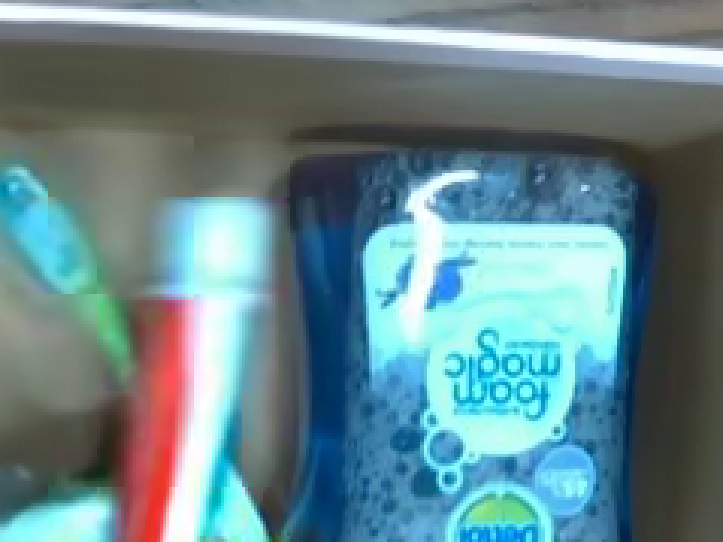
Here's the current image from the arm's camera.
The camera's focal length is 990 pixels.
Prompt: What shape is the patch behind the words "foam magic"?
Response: Roughly round

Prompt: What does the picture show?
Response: A blue bottle of Dettol foaming soap lies upside down in the view beside a red and white tube and a blue and green object, inside a light-coloured box or drawer.

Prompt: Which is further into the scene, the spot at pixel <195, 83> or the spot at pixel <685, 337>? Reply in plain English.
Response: Of the spot at pixel <195, 83> and the spot at pixel <685, 337>, the one with the larger depth is the spot at pixel <685, 337>.

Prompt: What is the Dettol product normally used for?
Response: Washing hands

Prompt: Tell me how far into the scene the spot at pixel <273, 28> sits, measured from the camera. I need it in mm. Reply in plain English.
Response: The z-distance from the camera to the spot at pixel <273, 28> is 152 millimeters.

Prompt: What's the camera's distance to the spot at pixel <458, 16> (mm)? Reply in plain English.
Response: From the lens, the spot at pixel <458, 16> is about 260 millimeters away.

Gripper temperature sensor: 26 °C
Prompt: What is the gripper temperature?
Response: The gripper temperature is 26 °C.

